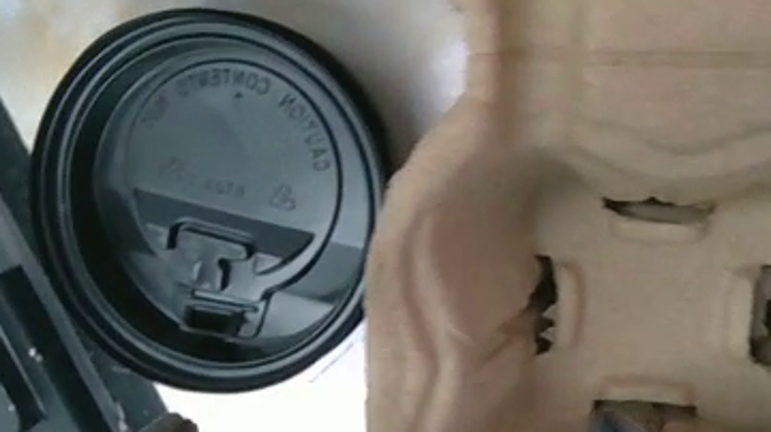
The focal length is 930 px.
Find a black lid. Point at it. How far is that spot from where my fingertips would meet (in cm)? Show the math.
Where the fingertips would meet: pixel (391, 431), depth ≈ 14.9 cm
Black lid: pixel (210, 163), depth ≈ 23.3 cm
Ahead = object depth - fingertip depth = 23.3 - 14.9 = 8.4 cm
Right of the fingertips ≈ -4.8 cm
Down from the fingertips ≈ -5.6 cm
Distance = √(ahead² + right² + down²) = √(8.4² + (-4.8)² + (-5.6)²) = 11.2 cm
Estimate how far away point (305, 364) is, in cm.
23.1
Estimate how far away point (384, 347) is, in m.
0.17
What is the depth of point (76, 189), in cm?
23.9
